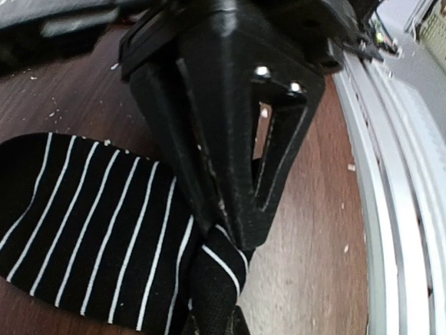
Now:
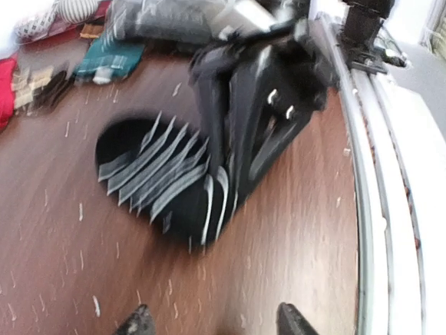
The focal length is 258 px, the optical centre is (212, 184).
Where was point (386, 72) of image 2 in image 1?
[382, 59]
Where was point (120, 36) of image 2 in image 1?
moved
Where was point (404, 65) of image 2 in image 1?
[397, 53]
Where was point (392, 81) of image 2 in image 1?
[389, 71]
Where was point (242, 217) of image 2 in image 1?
hidden
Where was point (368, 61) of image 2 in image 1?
[363, 43]
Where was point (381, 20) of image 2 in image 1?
out of view
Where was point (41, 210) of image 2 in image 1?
out of view
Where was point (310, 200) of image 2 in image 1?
[310, 243]
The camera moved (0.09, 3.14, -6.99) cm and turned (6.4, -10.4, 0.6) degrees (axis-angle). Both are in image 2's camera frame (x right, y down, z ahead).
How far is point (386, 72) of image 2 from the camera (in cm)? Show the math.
Match in image 1: (382, 59)
Lens distortion: too large to triangulate
Estimated depth ≈ 29.7 cm
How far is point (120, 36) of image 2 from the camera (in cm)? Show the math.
Match in image 1: it moved, so can't triangulate
Estimated depth ≈ 9.9 cm
